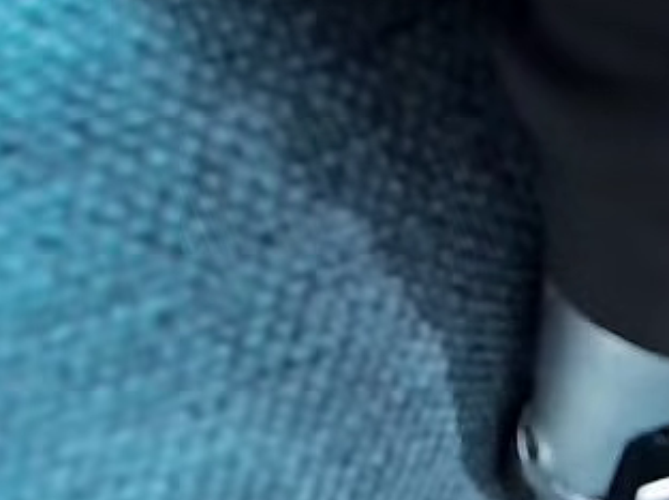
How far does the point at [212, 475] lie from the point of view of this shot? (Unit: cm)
8.5 centimetres.
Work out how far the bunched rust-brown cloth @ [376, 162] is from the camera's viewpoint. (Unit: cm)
No bunched rust-brown cloth in this image.
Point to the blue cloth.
[92, 351]
